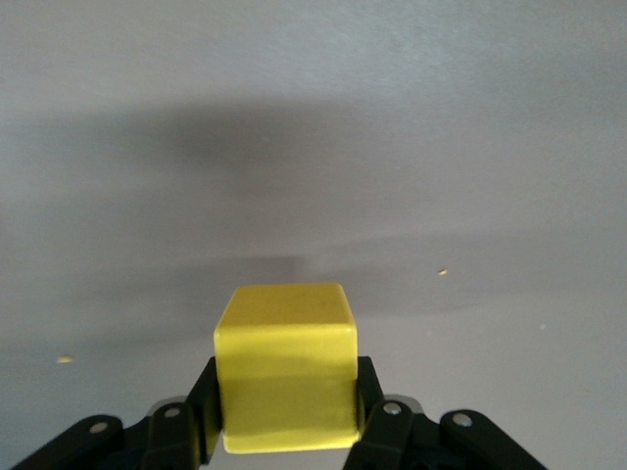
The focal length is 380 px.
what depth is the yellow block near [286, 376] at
135 mm.
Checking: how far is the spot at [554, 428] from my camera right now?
281 mm.
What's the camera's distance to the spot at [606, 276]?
237 mm.
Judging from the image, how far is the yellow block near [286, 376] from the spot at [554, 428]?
257 mm.
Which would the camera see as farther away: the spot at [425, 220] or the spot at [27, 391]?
The spot at [27, 391].
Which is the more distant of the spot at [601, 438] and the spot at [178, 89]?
The spot at [601, 438].
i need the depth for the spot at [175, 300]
236 mm.
